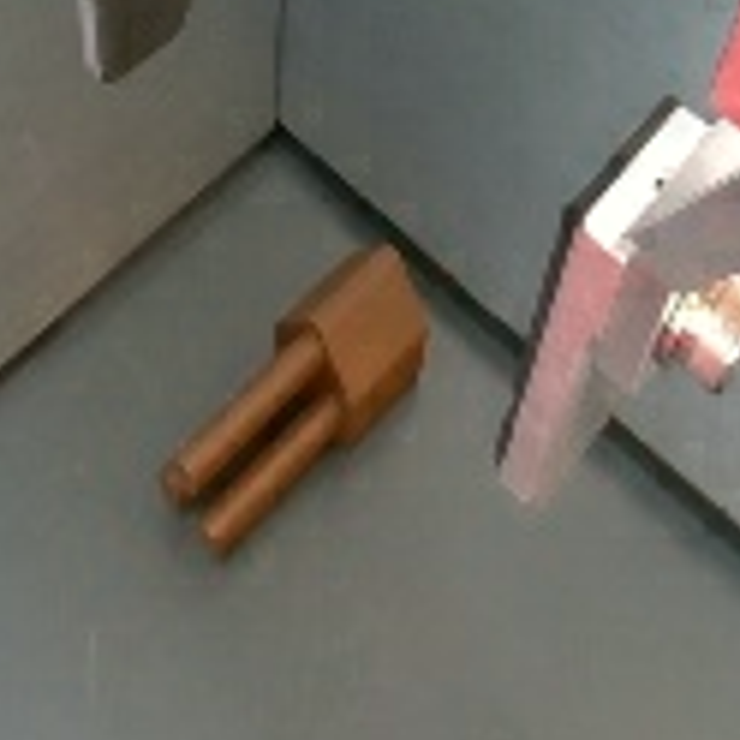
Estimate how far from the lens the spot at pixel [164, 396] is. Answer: 34.6 centimeters
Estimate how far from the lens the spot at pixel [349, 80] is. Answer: 39.6 centimeters
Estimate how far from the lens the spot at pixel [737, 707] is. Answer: 31.1 centimeters
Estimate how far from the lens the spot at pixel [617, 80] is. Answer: 35.2 centimeters
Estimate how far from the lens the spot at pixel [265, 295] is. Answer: 37.4 centimeters
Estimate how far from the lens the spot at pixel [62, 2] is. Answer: 34.6 centimeters
